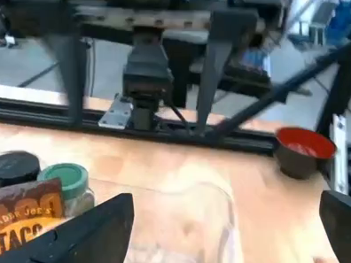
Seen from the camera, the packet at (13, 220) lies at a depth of 240 mm.
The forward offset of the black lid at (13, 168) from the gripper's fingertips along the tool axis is 145 mm.
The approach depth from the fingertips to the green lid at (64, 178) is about 150 mm.
